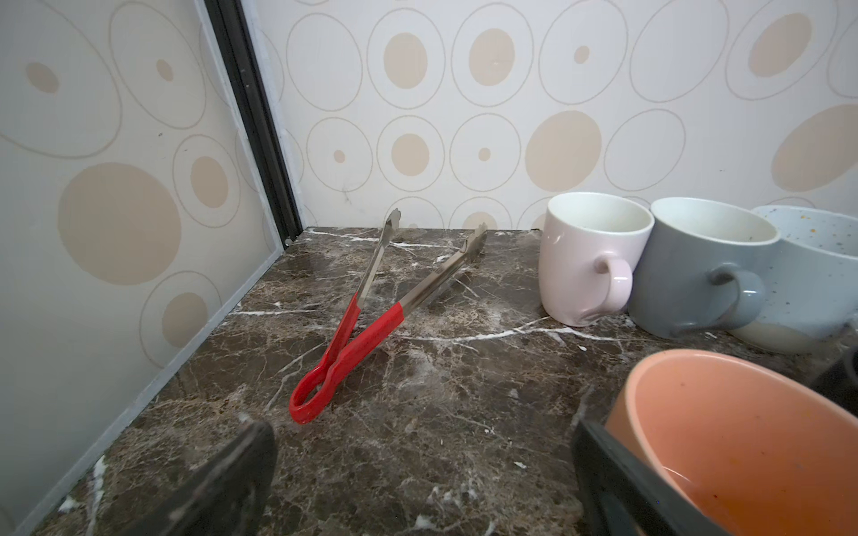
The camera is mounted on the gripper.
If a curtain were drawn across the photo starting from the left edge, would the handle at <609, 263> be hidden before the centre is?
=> no
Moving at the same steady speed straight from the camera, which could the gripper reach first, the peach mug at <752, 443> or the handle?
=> the peach mug
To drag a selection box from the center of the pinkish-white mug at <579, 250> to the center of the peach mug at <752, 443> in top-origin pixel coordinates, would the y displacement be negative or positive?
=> positive
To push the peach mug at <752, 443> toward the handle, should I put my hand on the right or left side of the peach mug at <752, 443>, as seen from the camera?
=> right
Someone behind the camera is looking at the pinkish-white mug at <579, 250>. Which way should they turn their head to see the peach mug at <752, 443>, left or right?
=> right
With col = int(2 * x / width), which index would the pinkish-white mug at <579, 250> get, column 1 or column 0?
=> column 1
